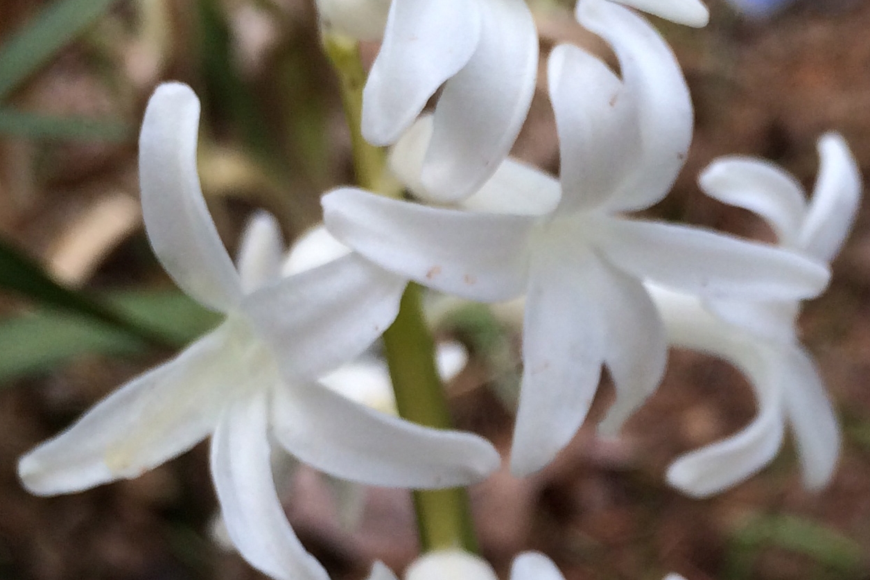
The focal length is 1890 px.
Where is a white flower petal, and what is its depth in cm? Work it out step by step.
Location: (181, 201)
Opposite edges: (155, 90), (206, 306)
Apparent span = sqrt((206 - 155)^2 + (306 - 90)^2) = 222 px
Actual span ≈ 2.1 cm
Distance from the camera = focal length * actual span / apparent span = 1890 * 2.1 / 222 = 17.9 cm
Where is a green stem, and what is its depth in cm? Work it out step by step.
Location: (406, 328)
Opposite edges: (341, 38), (452, 545)
Apparent span = sqrt((452 - 341)^2 + (545 - 38)^2) = 519 px
Actual span ≈ 5.5 cm
Distance from the camera = focal length * actual span / apparent span = 1890 * 5.5 / 519 = 20.0 cm
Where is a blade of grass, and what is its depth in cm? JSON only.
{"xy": [80, 10], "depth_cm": 26.7}
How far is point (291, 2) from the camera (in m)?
0.416
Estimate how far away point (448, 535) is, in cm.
20.8
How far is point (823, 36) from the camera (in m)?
0.533
